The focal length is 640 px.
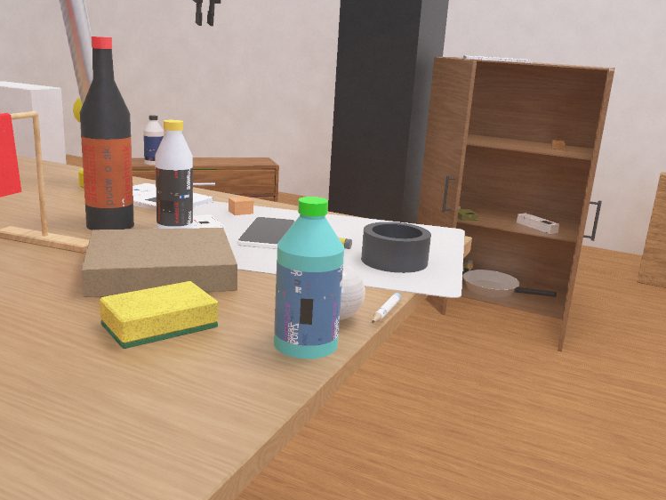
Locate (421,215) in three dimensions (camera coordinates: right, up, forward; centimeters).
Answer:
(36.4, 14.0, 264.3)

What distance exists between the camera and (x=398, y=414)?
1.820m

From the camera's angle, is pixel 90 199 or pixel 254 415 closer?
pixel 254 415

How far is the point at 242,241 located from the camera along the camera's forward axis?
100.6 centimetres

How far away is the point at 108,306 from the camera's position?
2.254 feet

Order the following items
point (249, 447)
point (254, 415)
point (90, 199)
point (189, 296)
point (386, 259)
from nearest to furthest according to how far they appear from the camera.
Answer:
point (249, 447)
point (254, 415)
point (189, 296)
point (386, 259)
point (90, 199)

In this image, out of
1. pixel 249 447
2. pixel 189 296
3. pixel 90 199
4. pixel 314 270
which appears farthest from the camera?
pixel 90 199

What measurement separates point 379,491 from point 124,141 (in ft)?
3.229

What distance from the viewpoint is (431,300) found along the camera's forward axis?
8.480 feet

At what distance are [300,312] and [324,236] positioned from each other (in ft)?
0.269

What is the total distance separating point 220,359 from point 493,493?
109.7 cm

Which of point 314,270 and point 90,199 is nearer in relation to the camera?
point 314,270

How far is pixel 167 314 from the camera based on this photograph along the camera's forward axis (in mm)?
684

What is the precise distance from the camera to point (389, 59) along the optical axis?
2.505 metres

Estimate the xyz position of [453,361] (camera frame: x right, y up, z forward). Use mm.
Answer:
(401, -370, 2143)

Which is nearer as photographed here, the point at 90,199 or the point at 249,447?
the point at 249,447

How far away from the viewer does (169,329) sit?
2.266 feet

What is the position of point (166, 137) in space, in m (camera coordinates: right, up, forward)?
(-0.261, 0.176, 1.005)

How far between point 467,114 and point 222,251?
1.604 metres

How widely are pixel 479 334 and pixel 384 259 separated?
5.021ft

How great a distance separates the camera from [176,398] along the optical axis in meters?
0.584

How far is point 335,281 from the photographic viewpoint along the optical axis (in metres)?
0.658

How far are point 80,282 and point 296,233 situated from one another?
348 millimetres
